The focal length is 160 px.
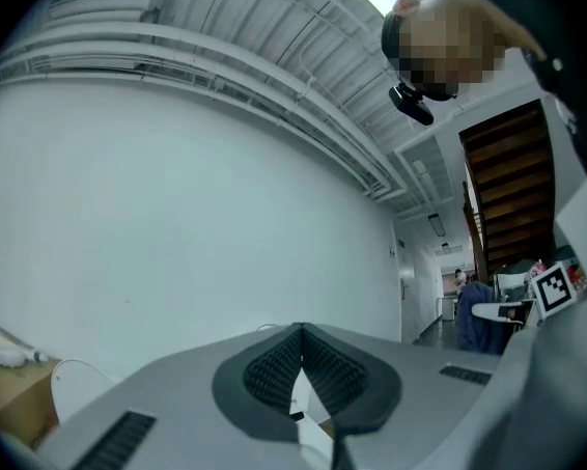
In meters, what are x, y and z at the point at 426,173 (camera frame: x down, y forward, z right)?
(-0.848, 1.639, 1.766)

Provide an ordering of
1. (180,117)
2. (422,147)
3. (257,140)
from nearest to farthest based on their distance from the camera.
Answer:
(180,117)
(257,140)
(422,147)

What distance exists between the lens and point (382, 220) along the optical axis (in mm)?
2195

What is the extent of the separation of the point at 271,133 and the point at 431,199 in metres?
2.711

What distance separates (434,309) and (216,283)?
535.6 cm

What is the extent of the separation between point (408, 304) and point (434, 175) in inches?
81.74

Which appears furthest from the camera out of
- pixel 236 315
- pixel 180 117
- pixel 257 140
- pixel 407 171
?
pixel 407 171

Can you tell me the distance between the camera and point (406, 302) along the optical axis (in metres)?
2.028

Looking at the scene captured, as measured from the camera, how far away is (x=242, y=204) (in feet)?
3.148

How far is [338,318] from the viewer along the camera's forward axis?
1129 millimetres

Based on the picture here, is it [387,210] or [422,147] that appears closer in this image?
[422,147]

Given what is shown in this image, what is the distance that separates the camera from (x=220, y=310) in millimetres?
702

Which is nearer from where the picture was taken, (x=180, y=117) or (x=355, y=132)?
(x=180, y=117)

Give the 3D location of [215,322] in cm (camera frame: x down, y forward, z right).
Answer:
(43.2, 66.8, -39.6)

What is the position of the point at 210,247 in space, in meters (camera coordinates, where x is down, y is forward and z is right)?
(0.062, 0.773, -0.445)

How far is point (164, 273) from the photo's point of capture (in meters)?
0.607

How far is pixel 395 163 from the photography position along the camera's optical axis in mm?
1753

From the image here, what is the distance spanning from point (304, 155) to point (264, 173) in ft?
2.004

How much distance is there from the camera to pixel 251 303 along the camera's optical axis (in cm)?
80.3

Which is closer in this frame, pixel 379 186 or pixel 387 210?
pixel 379 186

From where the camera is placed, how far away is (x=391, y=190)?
2034mm

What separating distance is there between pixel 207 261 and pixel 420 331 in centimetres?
383.6

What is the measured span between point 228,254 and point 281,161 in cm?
92.0
